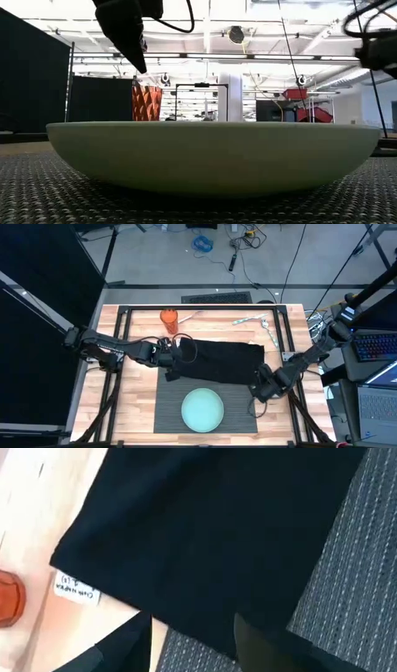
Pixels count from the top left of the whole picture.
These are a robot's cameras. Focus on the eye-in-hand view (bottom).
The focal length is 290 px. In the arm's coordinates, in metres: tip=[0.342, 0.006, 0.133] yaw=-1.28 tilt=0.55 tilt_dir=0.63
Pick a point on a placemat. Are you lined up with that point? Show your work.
Placemat: at (377, 590)
Going straight down, the gripper lands at: (214, 624)
Error right in the image ≈ 0.128 m
Error up in the image ≈ 0.025 m
Image right, in the arm's axes = (cos(yaw), sin(yaw)) = (cos(-1.28), sin(-1.28)) = (0.287, -0.958)
Image up, in the arm's axes = (-sin(yaw), cos(yaw)) = (0.958, 0.287)
Move = error right × image right + error up × image up = 0.128 × (0.287, -0.958) + 0.025 × (0.958, 0.287) = (0.061, -0.115) m
Goal = tip + move = (0.342, 0.006) + (0.061, -0.115) = (0.403, -0.109) m
Distance to move = √(0.061² + (-0.115)²) = 0.130 m
Lined up (within 0.02 m)? 0.130 ≥ 0.02, so no
